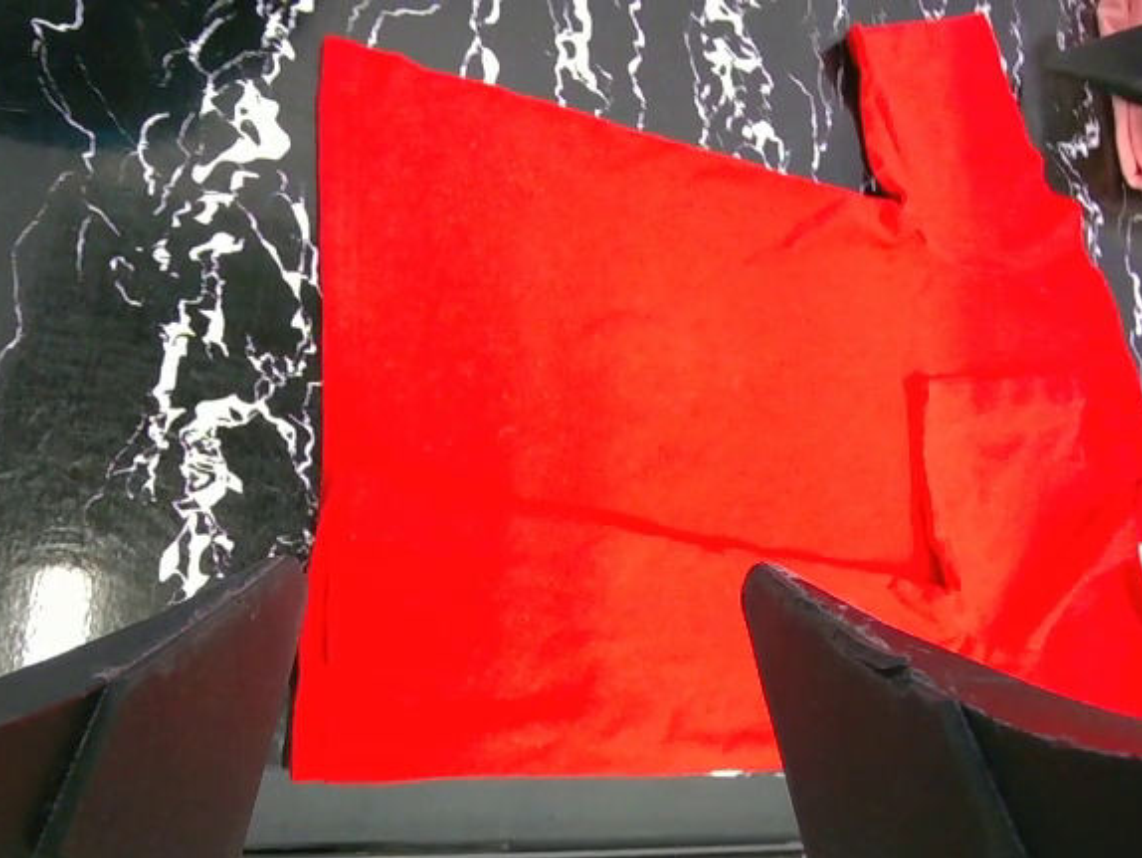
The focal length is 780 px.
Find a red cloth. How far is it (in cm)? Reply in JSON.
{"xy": [635, 367], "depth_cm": 42.1}
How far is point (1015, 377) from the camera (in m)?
0.53
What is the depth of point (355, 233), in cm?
37.3
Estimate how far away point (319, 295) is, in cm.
36.4
